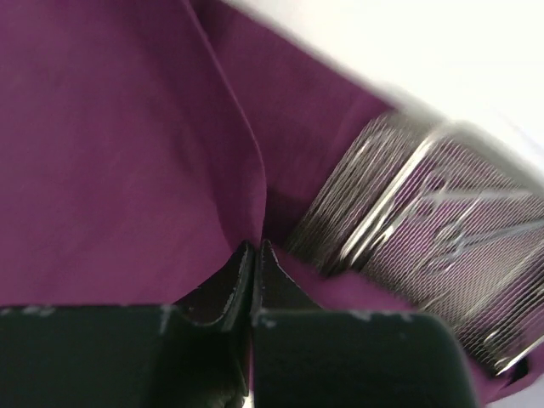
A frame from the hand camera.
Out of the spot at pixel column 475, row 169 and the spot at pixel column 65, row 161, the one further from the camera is the spot at pixel column 475, row 169.
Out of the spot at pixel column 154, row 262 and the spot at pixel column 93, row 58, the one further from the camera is the spot at pixel column 154, row 262.
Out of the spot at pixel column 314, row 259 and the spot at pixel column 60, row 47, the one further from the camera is the spot at pixel column 314, row 259.
